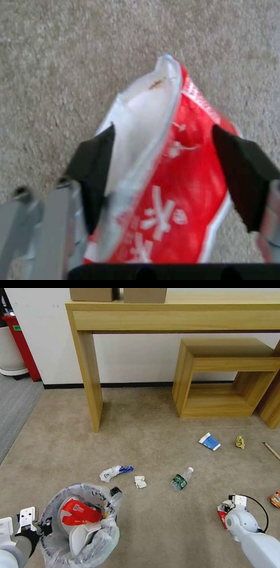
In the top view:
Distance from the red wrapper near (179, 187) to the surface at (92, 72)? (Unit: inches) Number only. 3.9
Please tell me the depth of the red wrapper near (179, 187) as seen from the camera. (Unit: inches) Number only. 4.9
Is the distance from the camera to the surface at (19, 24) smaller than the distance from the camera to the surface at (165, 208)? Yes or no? no
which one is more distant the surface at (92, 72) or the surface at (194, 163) surface at (92, 72)
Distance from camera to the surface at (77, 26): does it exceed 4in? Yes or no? yes
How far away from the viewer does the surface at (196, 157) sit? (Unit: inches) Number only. 5.1
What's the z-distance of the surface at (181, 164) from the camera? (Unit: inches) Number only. 5.0
